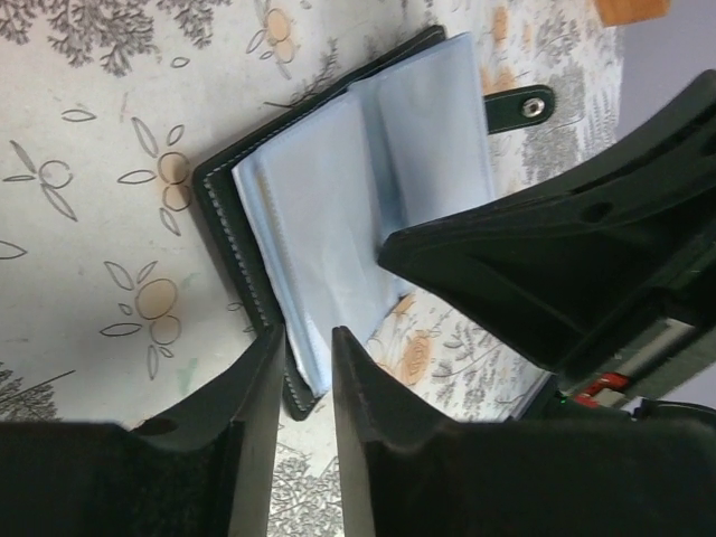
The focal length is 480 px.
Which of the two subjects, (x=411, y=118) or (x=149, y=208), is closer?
(x=149, y=208)

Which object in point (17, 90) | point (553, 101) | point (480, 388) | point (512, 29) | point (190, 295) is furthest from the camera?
point (480, 388)

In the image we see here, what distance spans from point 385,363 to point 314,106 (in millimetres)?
123

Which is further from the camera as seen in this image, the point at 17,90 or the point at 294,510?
the point at 294,510

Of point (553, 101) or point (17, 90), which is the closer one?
point (17, 90)

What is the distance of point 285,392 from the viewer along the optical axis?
17.1 centimetres

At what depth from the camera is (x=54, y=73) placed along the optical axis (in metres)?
0.102

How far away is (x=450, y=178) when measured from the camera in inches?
9.06

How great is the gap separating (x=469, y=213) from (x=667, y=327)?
0.073 meters

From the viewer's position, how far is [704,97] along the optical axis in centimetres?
15.0

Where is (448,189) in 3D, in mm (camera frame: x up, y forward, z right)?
(37, 231, 42)

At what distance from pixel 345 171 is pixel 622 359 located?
0.112 meters

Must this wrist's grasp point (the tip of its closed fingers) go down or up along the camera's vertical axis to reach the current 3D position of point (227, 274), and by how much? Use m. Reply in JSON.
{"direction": "up", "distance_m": 0.018}

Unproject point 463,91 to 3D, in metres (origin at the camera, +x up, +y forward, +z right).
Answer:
(0.079, 0.220, 0.047)

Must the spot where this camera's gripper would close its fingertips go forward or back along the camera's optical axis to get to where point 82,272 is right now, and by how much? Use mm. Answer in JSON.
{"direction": "back", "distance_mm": 36}

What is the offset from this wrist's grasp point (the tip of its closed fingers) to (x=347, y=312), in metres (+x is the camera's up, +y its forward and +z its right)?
(0.003, 0.040, 0.011)

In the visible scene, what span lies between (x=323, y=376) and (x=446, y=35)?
0.173 metres

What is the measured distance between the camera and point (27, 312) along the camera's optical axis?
0.339 ft

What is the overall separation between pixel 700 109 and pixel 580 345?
8.1 cm

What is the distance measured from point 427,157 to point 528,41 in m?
0.168

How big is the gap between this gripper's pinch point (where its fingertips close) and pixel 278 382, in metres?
0.030

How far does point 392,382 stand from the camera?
0.099 meters

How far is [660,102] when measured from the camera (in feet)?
1.955

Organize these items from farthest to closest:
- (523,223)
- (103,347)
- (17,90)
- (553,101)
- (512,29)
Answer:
(512,29), (553,101), (523,223), (103,347), (17,90)

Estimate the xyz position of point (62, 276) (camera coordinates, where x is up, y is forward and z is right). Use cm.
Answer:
(-0.2, 10.9, -7.1)

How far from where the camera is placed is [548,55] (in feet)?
1.174

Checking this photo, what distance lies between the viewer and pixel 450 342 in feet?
0.938
